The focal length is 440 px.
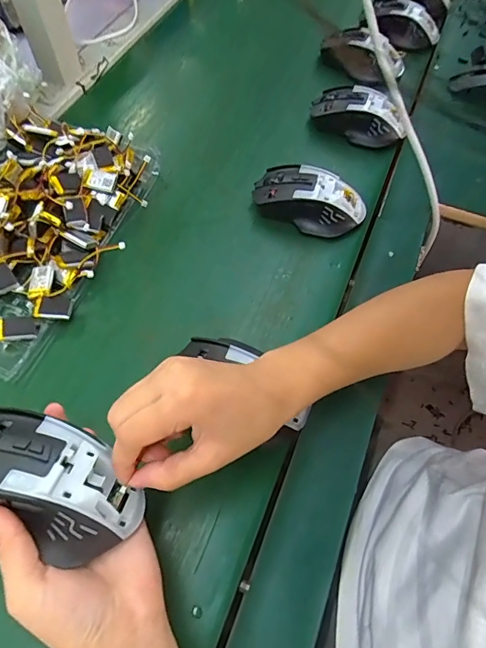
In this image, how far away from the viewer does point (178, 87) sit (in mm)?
1153

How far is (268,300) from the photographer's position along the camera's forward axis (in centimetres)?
41.8

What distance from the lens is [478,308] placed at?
0.339 metres

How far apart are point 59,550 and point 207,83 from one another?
112.8 cm

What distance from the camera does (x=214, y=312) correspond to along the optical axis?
417 mm

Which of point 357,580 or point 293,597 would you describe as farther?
point 357,580

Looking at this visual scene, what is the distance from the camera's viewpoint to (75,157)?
448mm

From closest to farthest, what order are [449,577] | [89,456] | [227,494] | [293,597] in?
[89,456] < [293,597] < [227,494] < [449,577]

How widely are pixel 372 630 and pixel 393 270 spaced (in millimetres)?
332

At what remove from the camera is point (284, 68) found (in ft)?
3.102

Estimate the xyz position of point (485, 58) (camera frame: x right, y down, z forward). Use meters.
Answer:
(0.306, -0.334, 0.550)

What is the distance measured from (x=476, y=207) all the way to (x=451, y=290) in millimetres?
207

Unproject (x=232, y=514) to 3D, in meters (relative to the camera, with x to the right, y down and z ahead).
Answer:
(-0.008, 0.140, 0.320)

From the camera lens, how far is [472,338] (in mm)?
355

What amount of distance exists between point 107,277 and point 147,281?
1.52 inches

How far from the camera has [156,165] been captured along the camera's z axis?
486 mm

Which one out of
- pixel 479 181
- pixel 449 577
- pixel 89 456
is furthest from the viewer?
pixel 479 181

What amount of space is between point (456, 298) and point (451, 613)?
0.262 metres

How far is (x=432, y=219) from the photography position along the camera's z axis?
482 millimetres

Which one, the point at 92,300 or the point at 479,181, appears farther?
the point at 479,181

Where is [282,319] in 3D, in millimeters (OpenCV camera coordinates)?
(36, -4, 402)

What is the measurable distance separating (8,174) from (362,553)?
52.1 centimetres
